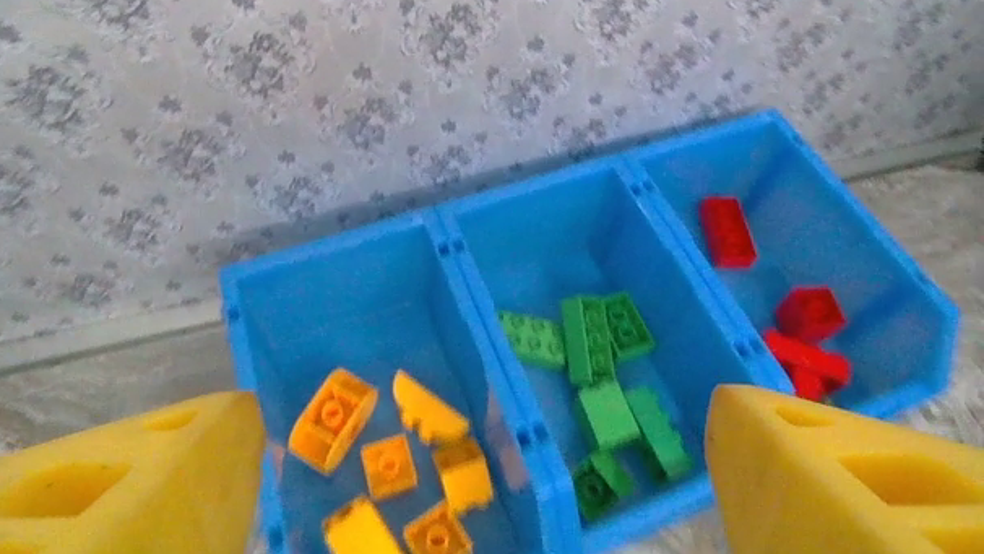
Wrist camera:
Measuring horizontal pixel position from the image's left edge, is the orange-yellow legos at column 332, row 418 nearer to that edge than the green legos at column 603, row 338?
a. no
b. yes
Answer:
b
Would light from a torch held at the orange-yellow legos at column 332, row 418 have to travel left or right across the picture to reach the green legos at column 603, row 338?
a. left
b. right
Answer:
b
